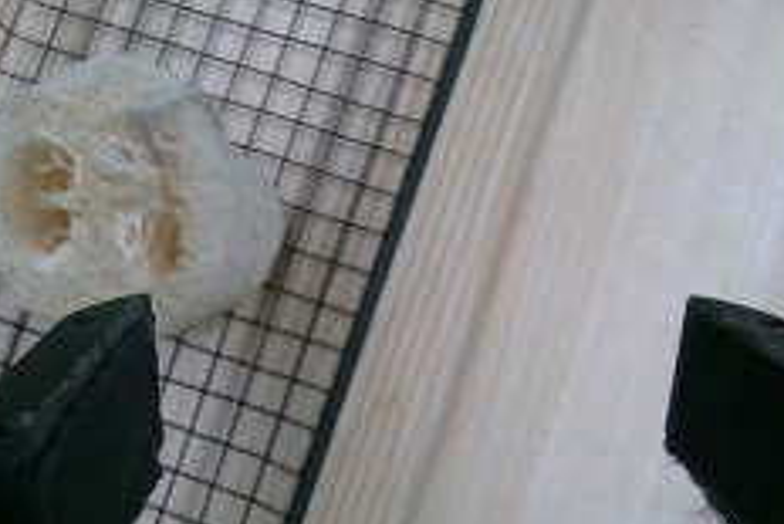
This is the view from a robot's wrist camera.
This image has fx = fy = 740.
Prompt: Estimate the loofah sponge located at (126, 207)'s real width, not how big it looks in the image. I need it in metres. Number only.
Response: 0.059

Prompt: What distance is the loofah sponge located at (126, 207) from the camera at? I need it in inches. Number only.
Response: 6.2

